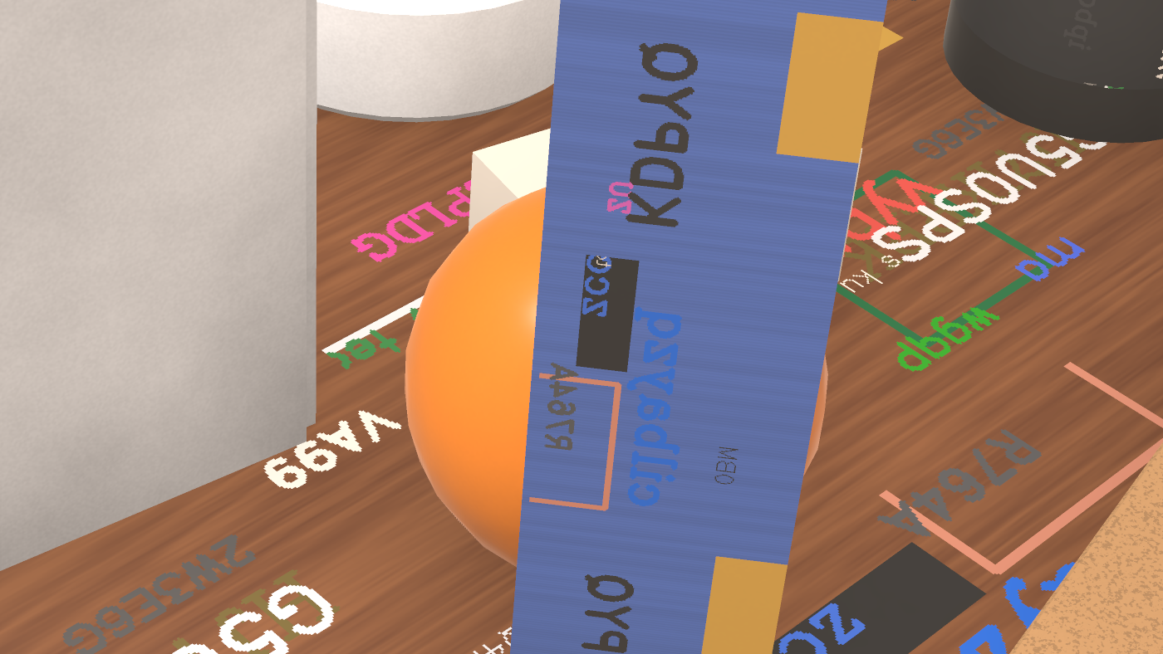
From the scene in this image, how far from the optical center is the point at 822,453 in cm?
47.5

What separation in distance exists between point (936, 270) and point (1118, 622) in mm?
129

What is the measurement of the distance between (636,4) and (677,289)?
4.3 cm

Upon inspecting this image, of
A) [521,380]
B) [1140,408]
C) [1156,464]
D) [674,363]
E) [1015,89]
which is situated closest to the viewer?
[674,363]

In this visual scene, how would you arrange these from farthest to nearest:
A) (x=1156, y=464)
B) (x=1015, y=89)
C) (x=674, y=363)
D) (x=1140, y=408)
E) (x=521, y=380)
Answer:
1. (x=1015, y=89)
2. (x=1140, y=408)
3. (x=1156, y=464)
4. (x=521, y=380)
5. (x=674, y=363)

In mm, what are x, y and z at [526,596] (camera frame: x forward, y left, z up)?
(352, 8, -39)

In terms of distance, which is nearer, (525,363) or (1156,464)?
(525,363)

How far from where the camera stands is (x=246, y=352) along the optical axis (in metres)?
0.442

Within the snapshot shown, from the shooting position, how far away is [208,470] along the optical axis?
17.86 inches

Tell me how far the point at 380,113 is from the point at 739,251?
0.814 feet

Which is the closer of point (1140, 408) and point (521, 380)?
point (521, 380)

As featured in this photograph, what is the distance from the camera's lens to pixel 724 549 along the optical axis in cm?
34.2

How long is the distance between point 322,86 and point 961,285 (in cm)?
14.8

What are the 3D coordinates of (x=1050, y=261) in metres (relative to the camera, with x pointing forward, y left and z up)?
(0.528, -0.102, 0.014)

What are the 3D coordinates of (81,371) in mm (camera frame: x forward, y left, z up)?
(419, 86, -8)

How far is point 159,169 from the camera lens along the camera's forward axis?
1.327ft

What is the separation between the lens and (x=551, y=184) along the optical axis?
305 millimetres

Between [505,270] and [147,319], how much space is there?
2.54 inches

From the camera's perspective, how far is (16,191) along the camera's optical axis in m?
0.388

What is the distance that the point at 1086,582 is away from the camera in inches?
16.44

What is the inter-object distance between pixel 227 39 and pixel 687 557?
0.121 m

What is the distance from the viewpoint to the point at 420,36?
1.747ft
